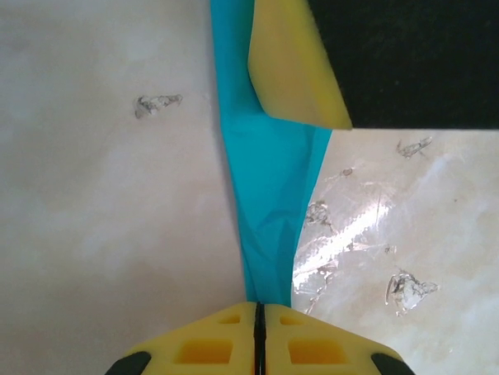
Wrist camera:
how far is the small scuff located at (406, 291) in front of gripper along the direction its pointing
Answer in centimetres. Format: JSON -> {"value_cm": 1.3}
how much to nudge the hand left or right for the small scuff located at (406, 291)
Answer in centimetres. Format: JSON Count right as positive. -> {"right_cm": 4.8}
